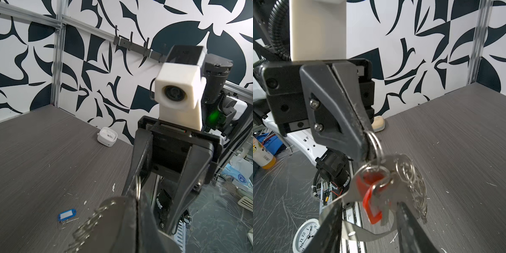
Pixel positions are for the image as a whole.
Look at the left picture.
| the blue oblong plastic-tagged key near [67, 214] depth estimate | 40.4 centimeters |
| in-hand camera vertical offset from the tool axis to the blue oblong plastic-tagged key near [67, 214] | 31.7 centimeters down |
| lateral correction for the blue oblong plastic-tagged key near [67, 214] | left |
